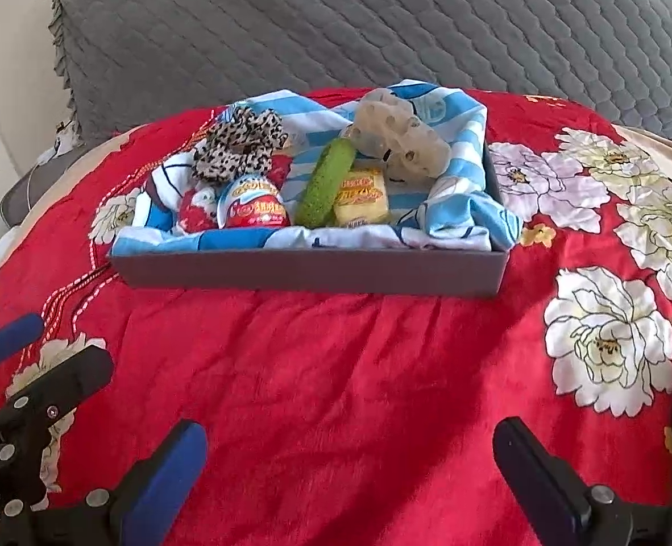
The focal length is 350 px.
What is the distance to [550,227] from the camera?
23.3 centimetres

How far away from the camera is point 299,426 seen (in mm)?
163

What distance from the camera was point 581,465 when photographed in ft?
0.382

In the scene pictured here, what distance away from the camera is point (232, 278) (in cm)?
23.3

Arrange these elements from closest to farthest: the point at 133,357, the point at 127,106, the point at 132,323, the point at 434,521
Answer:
the point at 434,521 < the point at 133,357 < the point at 132,323 < the point at 127,106

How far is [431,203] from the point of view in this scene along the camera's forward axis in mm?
192

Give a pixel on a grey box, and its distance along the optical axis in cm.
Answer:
(310, 273), 21.7 cm

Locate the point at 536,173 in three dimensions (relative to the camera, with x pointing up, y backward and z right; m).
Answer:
(0.105, -0.295, 0.194)

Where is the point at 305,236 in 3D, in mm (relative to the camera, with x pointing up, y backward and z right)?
(22, -208, -18)

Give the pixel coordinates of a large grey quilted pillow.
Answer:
[412, 8]

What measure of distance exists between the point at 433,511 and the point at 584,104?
74.9cm

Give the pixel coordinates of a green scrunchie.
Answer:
(324, 185)

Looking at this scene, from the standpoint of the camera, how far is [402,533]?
0.113m

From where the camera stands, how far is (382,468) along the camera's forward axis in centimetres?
13.7

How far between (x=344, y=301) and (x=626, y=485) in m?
0.197

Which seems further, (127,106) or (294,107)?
(127,106)

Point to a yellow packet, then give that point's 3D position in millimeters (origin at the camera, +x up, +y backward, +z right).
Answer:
(363, 199), at (51, -238, 18)

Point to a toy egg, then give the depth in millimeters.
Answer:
[253,204], 232 millimeters

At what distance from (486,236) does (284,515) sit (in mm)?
172

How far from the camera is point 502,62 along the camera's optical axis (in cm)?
51.0

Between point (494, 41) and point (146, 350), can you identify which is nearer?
point (146, 350)

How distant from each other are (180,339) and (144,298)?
7.0 centimetres

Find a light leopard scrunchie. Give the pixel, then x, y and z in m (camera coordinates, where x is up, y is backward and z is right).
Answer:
(238, 142), at (0.116, -0.285, -0.086)
